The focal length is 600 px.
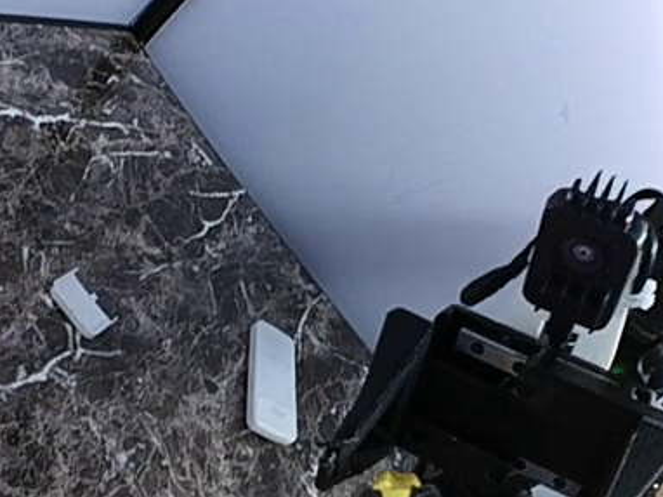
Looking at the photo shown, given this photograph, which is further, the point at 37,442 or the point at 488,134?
the point at 488,134

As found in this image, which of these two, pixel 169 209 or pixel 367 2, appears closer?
pixel 169 209

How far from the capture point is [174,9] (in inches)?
33.39

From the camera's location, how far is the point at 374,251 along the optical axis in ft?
2.741

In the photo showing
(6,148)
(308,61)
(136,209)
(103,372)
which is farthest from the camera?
(308,61)

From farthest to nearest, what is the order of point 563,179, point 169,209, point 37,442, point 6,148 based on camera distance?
point 563,179 > point 169,209 > point 6,148 > point 37,442

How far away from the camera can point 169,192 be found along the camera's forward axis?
0.663 metres

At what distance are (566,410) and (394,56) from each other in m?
0.635

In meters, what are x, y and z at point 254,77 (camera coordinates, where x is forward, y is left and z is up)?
(0.842, 0.115, 0.247)

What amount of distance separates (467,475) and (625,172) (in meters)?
0.587

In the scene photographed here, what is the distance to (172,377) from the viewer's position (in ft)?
1.659

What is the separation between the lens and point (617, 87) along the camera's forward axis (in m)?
0.675

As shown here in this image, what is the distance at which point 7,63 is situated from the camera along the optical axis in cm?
55.3

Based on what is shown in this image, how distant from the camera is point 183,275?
59.8 centimetres

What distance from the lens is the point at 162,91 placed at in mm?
783

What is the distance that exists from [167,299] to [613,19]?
0.620 m

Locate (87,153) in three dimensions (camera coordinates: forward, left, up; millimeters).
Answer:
(585, 257, 94)

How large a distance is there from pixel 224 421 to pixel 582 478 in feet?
1.180

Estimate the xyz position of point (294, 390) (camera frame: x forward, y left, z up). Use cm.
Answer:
(59.6, 3.9, -14.4)

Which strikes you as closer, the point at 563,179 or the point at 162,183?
the point at 162,183

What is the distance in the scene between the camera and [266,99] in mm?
843

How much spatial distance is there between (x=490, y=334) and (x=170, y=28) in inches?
31.53

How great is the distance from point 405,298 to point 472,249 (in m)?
0.123
